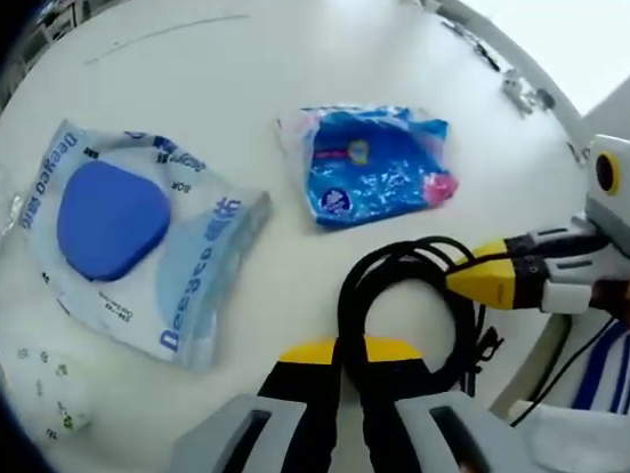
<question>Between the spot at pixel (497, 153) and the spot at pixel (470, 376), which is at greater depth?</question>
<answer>Given the spot at pixel (497, 153) and the spot at pixel (470, 376), the farther one from the lens is the spot at pixel (497, 153).</answer>
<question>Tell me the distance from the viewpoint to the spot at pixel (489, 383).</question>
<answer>The spot at pixel (489, 383) has a depth from the camera of 13.2 cm.</answer>
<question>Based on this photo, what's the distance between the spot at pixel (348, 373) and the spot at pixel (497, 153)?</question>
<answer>distance from the spot at pixel (348, 373) to the spot at pixel (497, 153) is roughly 32.5 cm</answer>
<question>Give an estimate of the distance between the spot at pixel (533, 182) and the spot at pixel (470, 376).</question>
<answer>distance from the spot at pixel (533, 182) to the spot at pixel (470, 376) is roughly 33.0 cm</answer>
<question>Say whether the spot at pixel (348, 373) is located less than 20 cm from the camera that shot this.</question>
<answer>Yes</answer>
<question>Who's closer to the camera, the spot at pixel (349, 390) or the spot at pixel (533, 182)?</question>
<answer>Of the spot at pixel (349, 390) and the spot at pixel (533, 182), nearest the camera position is the spot at pixel (349, 390).</answer>
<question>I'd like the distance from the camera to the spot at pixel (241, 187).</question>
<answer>The spot at pixel (241, 187) is at a depth of 14.7 cm.</answer>
